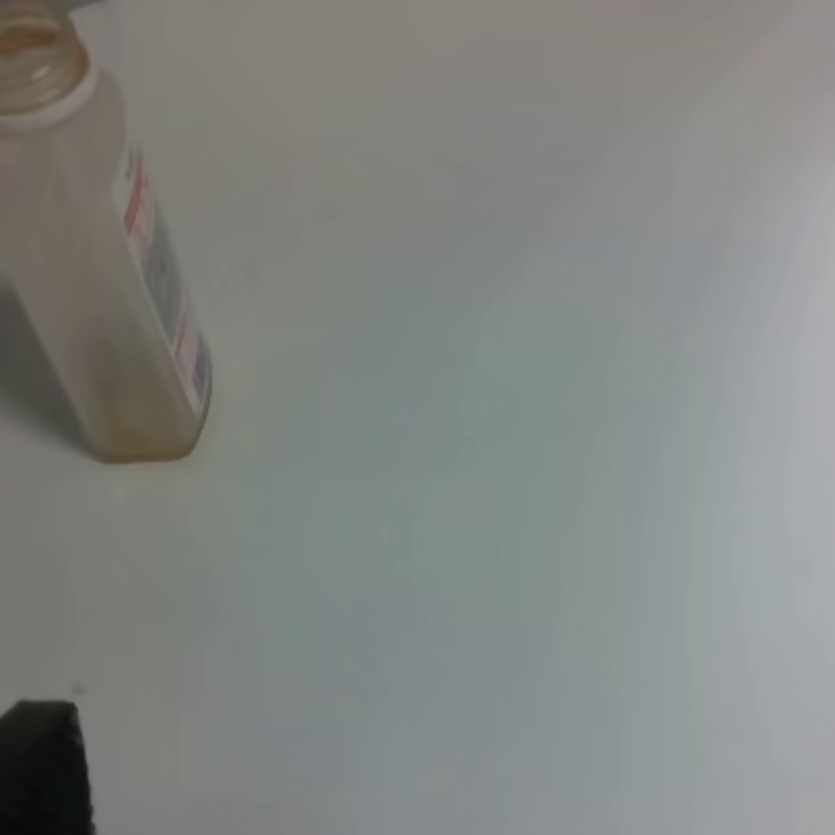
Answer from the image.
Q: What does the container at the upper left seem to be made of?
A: Translucent plastic
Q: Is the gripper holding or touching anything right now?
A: No, nothing appears to be held or touched by the gripper in view.
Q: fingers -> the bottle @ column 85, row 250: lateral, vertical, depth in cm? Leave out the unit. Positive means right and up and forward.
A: -10.3, 0.7, 24.2
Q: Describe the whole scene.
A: A pale, mostly bare surface fills most of the view. An open, translucent bottle with a label on its side stands at the upper left, and part of a dark object shows at the lower left corner.
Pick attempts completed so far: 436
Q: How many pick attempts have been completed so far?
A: 436 pick attempts
